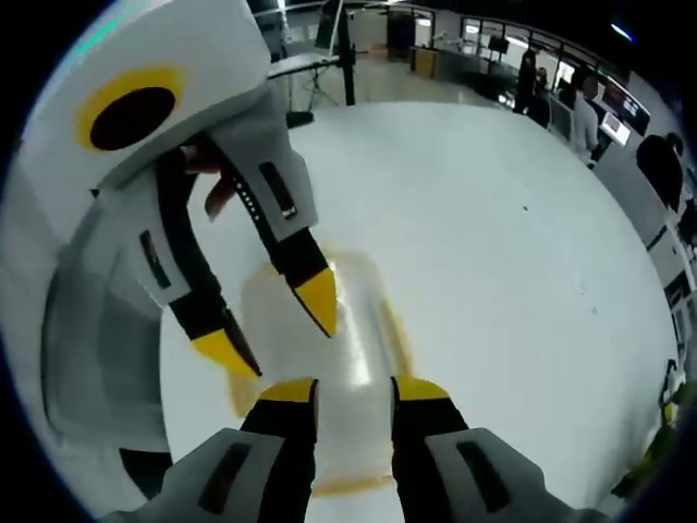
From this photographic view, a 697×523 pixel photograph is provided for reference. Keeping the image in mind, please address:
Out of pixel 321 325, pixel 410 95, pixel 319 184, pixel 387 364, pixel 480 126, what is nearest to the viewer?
pixel 321 325

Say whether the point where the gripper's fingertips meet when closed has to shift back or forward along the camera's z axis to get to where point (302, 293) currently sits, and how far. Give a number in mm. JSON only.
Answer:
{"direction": "back", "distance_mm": 18}

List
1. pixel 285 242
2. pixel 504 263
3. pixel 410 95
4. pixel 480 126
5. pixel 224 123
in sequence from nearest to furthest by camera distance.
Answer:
pixel 224 123
pixel 285 242
pixel 504 263
pixel 480 126
pixel 410 95

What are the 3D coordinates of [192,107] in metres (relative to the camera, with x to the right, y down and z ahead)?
(-0.052, -0.052, 0.047)

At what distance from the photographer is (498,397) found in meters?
0.169

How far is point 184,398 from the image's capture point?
0.177 m

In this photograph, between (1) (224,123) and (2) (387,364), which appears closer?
(1) (224,123)

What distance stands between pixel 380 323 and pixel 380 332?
0.010 m

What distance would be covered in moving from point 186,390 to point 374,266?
0.865 feet

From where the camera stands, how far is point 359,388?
0.621 feet

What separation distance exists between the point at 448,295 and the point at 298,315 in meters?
0.159

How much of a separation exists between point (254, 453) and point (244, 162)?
0.098m

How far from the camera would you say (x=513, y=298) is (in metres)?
0.223

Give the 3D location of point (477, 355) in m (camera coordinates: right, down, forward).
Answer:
(0.126, 0.088, 0.195)

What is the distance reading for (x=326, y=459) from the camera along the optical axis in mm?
153

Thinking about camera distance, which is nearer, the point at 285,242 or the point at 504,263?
the point at 285,242

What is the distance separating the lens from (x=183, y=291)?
0.268ft

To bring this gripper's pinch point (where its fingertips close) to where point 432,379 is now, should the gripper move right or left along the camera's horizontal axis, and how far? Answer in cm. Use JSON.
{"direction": "right", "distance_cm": 6.4}

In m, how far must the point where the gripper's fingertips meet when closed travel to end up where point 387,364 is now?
0.082

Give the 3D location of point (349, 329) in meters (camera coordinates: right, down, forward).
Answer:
(-0.003, 0.060, 0.220)

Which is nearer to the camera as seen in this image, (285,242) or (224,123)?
(224,123)

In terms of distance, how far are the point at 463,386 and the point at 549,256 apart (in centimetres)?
24.0

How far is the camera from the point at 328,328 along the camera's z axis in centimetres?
12.5

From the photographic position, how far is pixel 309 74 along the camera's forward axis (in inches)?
27.82

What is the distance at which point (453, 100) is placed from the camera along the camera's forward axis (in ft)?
8.337

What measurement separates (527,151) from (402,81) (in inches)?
160.51

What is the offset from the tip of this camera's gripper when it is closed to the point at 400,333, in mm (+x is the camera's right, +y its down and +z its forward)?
(35, 9, 86)
